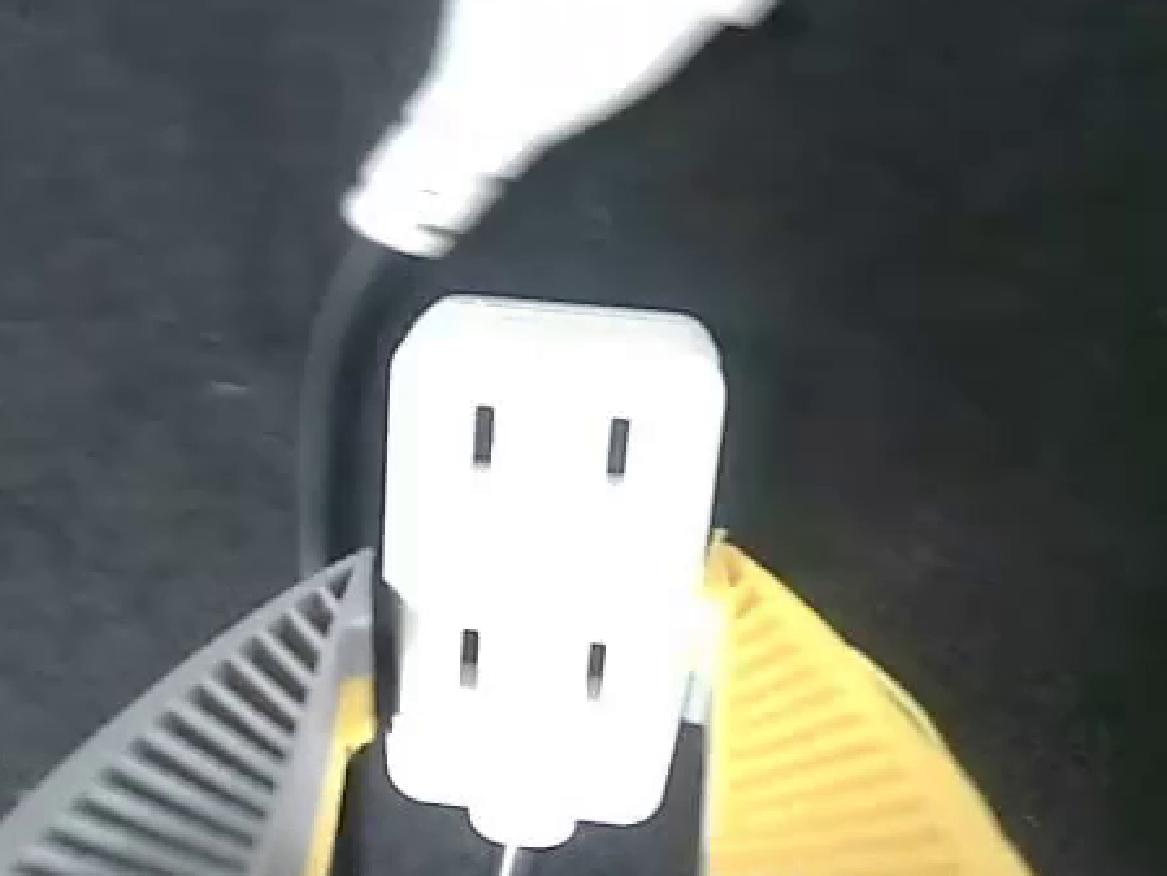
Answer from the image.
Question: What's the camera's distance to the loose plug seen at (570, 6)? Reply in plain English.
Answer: Its depth is about 3.9 inches.

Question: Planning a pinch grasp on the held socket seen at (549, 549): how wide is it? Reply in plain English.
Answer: 1.2 inches or so.

